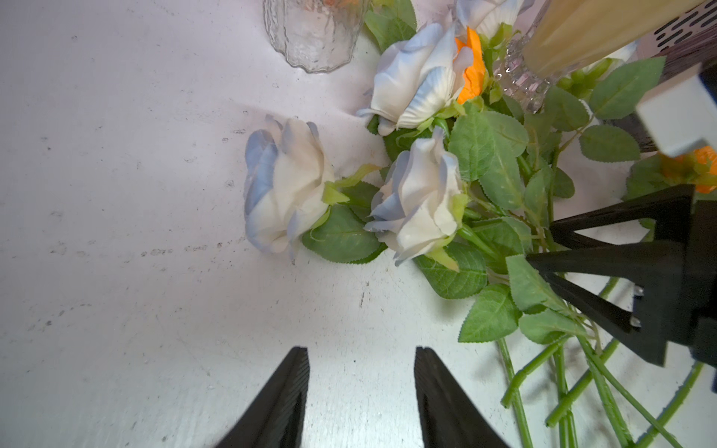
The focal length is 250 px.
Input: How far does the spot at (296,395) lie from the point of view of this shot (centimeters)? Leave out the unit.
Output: 8.2
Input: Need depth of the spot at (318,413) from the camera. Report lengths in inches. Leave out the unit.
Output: 6.1
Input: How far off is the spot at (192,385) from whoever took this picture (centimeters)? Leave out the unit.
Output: 13.9
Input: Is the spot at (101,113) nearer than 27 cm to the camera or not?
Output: yes
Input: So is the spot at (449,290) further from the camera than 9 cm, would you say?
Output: yes
